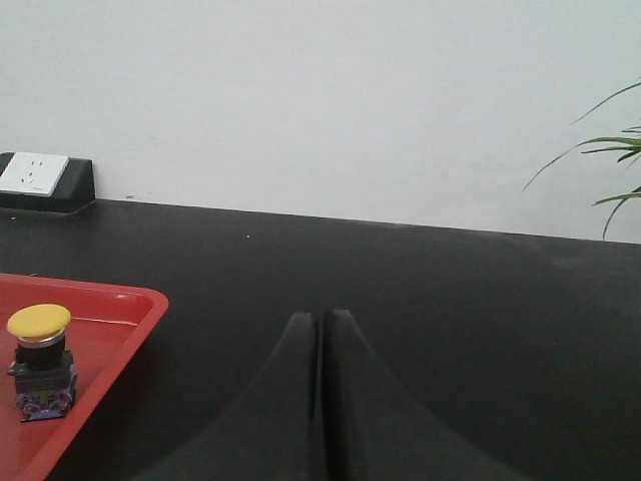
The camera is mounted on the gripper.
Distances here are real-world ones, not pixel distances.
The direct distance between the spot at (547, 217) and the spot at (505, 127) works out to 18 centimetres.
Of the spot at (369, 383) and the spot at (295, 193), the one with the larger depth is the spot at (295, 193).
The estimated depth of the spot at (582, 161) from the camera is 84 centimetres.
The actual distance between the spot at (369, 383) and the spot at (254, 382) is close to 2 centimetres.
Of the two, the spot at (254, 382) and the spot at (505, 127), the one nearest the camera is the spot at (254, 382).
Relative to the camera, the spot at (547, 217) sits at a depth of 87 centimetres.
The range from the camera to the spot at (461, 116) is 82 centimetres.
